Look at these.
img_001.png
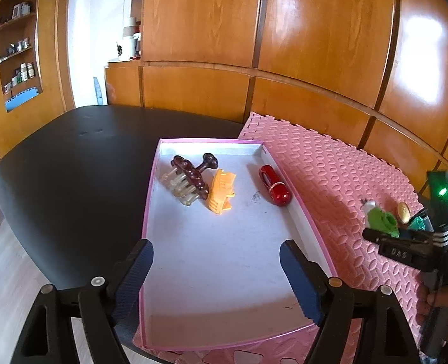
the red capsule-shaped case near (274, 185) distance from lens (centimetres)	26.8
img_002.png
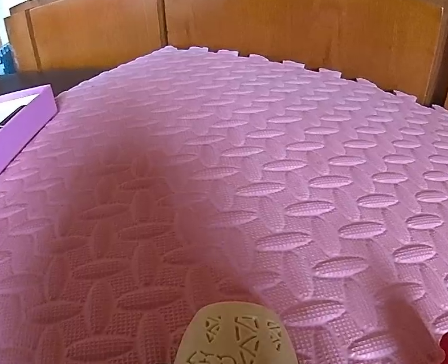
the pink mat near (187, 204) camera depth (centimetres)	19.6
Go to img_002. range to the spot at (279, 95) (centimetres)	32.4
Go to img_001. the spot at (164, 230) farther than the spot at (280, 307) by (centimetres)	5.2
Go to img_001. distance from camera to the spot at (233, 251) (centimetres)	20.6
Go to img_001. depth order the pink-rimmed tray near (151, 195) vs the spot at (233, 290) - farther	pink-rimmed tray near (151, 195)
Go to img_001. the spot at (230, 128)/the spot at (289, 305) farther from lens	spot at (230, 128)
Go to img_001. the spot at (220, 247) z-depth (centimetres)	20.8
